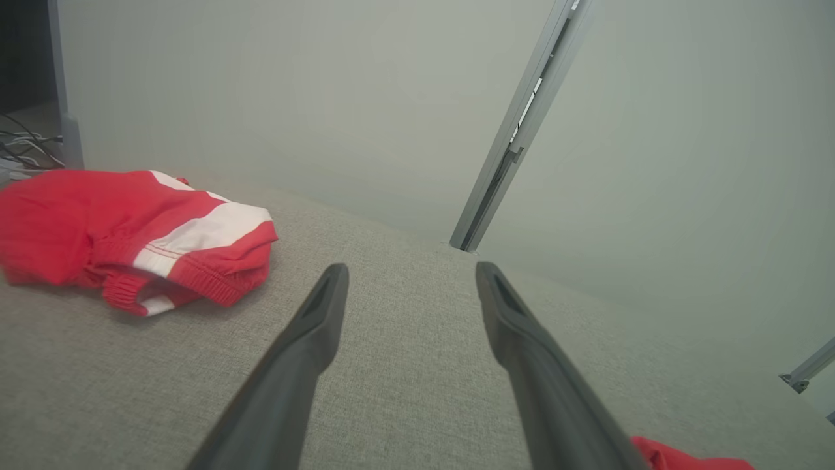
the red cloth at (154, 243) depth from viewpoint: 7.8 inches.
